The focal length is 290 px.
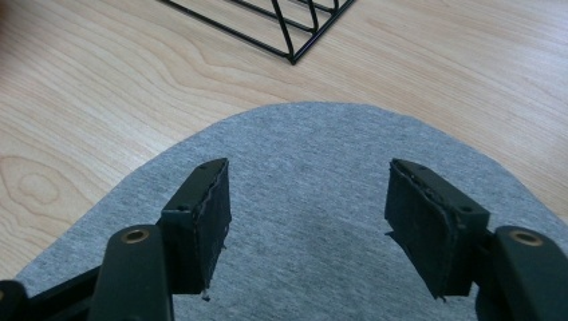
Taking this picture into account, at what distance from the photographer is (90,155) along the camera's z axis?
6.21 inches

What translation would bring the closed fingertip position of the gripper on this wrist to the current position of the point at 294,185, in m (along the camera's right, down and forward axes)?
(-0.003, 0.006, 0.035)

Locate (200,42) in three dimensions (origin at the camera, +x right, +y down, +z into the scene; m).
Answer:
(-0.059, -0.084, 0.207)

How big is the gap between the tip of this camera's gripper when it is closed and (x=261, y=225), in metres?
0.039

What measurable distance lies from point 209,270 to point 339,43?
0.186 m

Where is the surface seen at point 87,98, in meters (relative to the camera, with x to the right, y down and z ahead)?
(-0.121, -0.038, 0.178)

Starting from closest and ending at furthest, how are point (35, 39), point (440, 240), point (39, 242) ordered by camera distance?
point (440, 240) < point (39, 242) < point (35, 39)

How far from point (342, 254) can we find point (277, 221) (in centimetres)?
3.3

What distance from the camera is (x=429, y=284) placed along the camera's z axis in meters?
0.075

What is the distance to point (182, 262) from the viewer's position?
69mm

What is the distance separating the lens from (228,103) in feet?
0.587

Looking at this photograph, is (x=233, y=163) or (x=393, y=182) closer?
(x=393, y=182)

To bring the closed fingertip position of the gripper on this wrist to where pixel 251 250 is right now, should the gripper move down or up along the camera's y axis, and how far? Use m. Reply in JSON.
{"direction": "down", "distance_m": 0.034}

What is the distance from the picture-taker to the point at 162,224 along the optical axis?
0.067m

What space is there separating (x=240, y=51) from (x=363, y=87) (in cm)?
8.8

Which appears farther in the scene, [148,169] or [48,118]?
[48,118]

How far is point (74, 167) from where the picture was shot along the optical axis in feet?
0.504

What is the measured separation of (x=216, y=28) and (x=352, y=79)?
10.8 centimetres

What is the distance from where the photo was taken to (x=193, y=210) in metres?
0.068

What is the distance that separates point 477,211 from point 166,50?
0.673 feet

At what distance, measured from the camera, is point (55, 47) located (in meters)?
0.201

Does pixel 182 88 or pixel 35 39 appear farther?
pixel 35 39

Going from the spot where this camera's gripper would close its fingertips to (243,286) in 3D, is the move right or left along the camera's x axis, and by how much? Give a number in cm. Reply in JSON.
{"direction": "left", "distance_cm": 2.6}

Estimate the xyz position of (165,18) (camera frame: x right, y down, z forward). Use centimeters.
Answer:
(-9.0, -10.8, 22.0)

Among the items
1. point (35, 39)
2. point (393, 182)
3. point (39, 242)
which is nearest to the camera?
point (393, 182)

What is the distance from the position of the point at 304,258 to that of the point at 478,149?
0.121m

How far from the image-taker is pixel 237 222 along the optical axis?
0.137m
